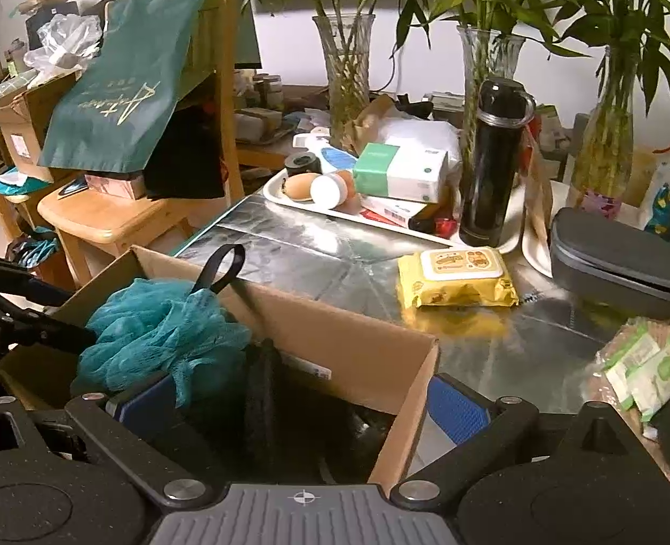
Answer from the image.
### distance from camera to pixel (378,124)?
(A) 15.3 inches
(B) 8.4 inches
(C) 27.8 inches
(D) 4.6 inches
C

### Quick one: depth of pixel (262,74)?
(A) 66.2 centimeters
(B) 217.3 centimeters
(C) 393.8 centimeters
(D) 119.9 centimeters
D

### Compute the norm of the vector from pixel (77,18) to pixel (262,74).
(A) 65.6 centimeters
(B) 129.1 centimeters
A

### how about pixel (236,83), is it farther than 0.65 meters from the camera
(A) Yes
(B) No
A

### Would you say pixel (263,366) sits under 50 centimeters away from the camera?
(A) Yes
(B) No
A

